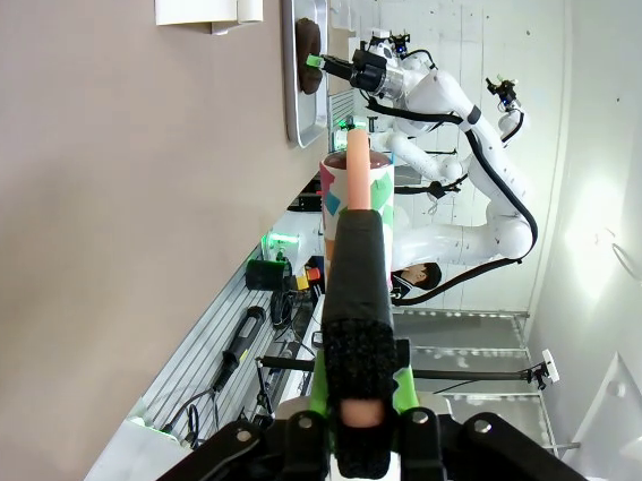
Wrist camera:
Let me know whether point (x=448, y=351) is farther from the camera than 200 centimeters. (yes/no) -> Yes
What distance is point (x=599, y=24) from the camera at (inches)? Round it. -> 92 inches
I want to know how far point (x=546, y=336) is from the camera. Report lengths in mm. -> 3537 millimeters
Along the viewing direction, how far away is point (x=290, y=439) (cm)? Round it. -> 9 centimeters
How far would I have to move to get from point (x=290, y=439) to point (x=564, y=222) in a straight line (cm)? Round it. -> 392 centimeters
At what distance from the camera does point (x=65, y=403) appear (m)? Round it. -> 0.25 meters
